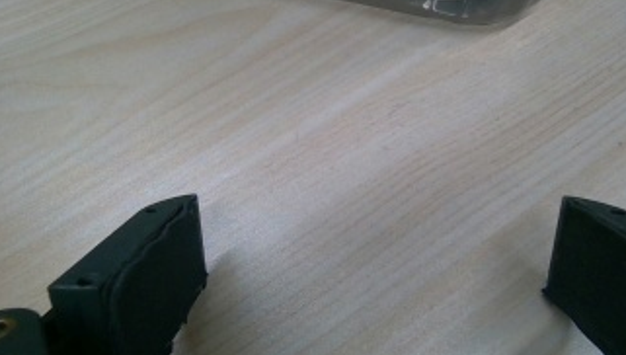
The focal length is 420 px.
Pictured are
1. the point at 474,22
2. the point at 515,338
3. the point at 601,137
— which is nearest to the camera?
the point at 515,338

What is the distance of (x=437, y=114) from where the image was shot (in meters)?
0.124

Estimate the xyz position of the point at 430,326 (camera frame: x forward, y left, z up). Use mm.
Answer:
(94, -27, -34)

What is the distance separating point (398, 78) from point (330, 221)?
53 mm

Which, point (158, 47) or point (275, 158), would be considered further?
point (158, 47)

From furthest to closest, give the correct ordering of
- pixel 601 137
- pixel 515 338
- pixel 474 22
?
pixel 474 22 > pixel 601 137 > pixel 515 338

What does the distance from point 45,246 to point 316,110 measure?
3.18 inches

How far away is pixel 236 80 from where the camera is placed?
0.444ft

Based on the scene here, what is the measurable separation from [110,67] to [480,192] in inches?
4.76

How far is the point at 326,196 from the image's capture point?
0.113 metres

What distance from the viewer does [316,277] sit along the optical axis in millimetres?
102

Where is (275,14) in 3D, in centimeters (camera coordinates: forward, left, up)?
(15.0, 1.3, 5.6)

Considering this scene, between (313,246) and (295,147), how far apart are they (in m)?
0.031

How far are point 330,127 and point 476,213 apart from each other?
0.047 m

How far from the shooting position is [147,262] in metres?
0.070

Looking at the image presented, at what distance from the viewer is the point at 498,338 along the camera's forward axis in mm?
92

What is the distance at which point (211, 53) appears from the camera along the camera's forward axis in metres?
0.142

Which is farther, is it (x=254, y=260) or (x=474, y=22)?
(x=474, y=22)

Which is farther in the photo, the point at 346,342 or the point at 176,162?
the point at 176,162

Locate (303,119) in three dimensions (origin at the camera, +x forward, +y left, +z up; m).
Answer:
(0.126, 0.003, 0.017)

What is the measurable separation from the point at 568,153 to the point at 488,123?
23mm

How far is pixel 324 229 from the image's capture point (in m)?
0.108

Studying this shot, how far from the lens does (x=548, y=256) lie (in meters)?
0.101
